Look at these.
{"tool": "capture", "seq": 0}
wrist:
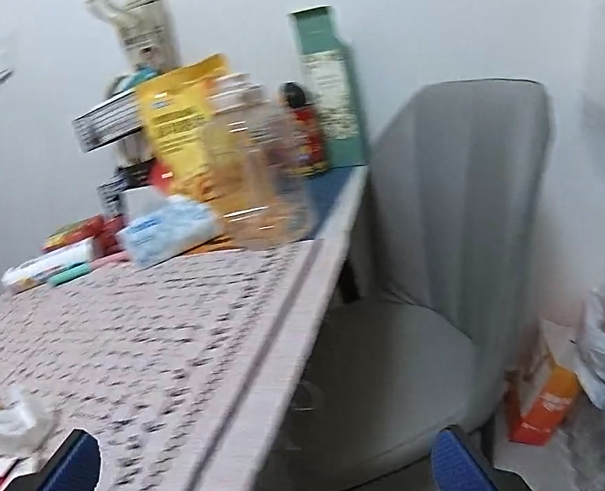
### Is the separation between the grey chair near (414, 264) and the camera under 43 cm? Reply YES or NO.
NO

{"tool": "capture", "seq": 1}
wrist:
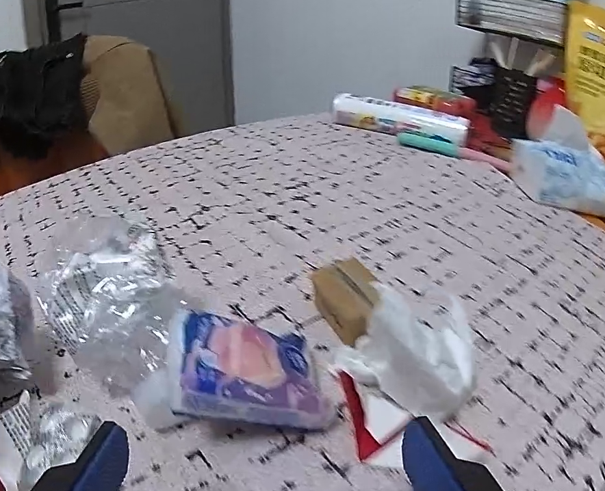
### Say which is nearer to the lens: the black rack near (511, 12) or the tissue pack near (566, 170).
tissue pack

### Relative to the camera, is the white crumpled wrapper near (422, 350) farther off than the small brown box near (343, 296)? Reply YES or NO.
NO

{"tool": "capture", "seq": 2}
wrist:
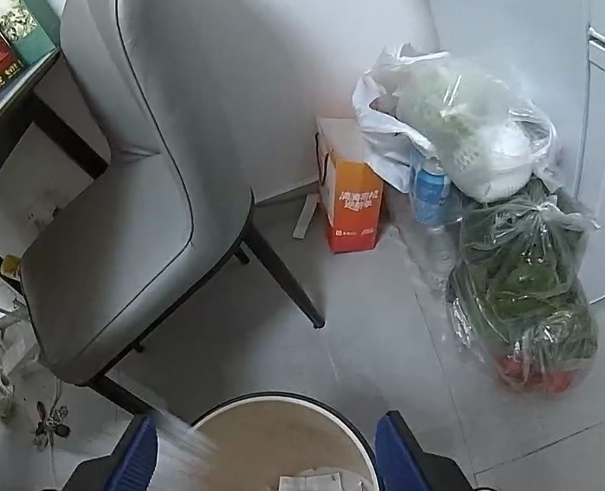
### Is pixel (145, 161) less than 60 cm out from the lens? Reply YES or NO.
NO

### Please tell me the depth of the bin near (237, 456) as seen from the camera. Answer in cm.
45.6

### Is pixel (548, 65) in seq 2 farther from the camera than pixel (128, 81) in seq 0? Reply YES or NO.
NO

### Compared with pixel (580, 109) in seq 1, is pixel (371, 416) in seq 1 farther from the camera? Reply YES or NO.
NO

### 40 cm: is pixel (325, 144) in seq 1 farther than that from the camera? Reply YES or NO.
YES

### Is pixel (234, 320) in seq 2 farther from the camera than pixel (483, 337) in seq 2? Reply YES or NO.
YES

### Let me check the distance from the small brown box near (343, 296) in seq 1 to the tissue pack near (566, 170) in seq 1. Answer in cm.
35.1

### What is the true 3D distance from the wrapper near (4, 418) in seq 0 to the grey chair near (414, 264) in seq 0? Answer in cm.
77.5

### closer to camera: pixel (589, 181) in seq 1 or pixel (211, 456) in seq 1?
pixel (211, 456) in seq 1

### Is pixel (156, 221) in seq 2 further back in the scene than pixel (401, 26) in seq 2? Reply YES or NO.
NO

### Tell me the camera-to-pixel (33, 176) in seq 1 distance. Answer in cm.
68.8

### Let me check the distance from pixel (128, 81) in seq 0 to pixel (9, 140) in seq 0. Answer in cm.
64.2

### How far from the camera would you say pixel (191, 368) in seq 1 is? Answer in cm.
15.3

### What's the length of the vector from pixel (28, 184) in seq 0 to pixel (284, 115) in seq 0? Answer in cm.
117.8

